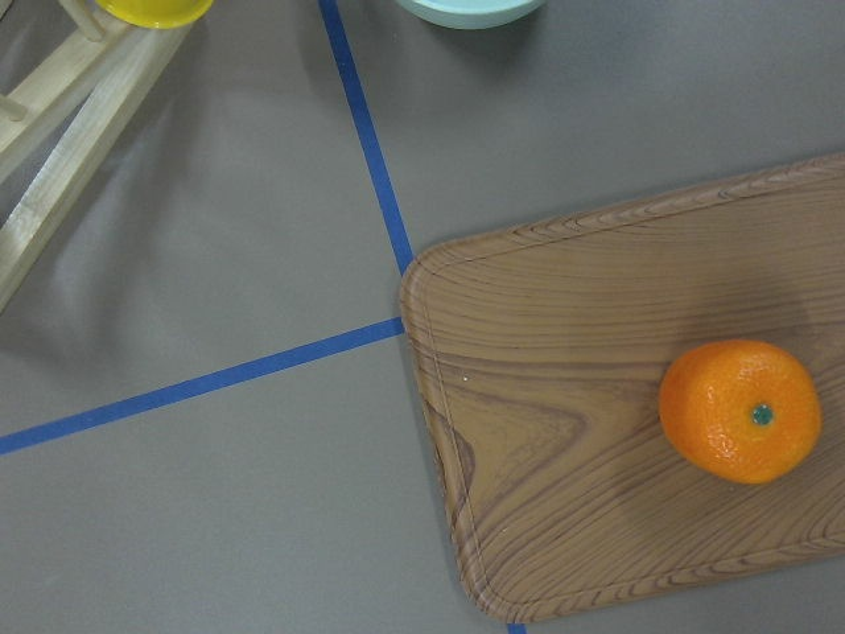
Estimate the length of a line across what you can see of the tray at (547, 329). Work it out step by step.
Real span ≈ 21.1 cm
Edges: (616, 205), (699, 583)
Span in the image = sqrt((699 - 616)^2 + (583 - 205)^2) = 387 px
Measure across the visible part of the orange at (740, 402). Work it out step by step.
Real span ≈ 6.7 cm
Edges: (740, 340), (740, 481)
Span in the image = 481 - 340 = 141 px
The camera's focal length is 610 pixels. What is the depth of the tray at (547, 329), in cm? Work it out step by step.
Depth = focal length * real span / span in the image = 610 * 21.1 / 387 = 33.3 cm
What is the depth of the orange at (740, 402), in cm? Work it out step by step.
Depth = focal length * real span / span in the image = 610 * 6.7 / 141 = 29.0 cm
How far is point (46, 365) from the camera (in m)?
0.35
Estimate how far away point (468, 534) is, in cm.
33.7
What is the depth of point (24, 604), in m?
0.35
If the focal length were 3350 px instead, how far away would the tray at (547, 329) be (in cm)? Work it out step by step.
Depth = focal length * real span / span in the image = 3350 * 21.1 / 387 = 182.6 cm
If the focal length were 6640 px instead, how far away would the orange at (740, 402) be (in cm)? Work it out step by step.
Depth = focal length * real span / span in the image = 6640 * 6.7 / 141 = 315.5 cm
